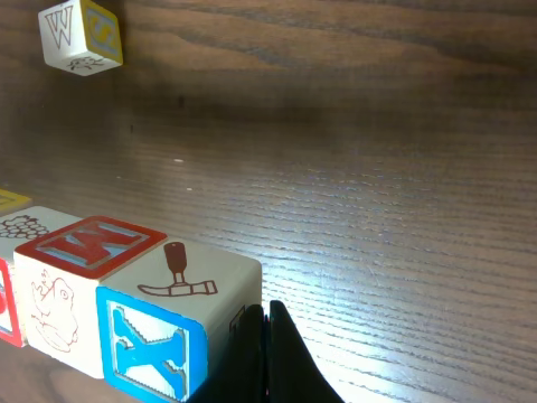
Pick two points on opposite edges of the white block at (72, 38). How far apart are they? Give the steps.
Real span ≈ 4.1 cm
Edge pixels: (41, 43), (118, 31)
Span in the image = sqrt((118 - 41)^2 + (43 - 31)^2) = 78 px
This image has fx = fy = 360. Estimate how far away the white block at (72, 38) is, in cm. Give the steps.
Depth = focal length * real span / span in the image = 360 * 4.1 / 78 = 18.9 cm
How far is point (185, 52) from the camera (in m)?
0.203
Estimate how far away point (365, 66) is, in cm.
17.3
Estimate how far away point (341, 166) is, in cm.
18.0
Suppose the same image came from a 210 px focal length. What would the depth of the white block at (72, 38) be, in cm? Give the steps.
Depth = focal length * real span / span in the image = 210 * 4.1 / 78 = 11.0 cm
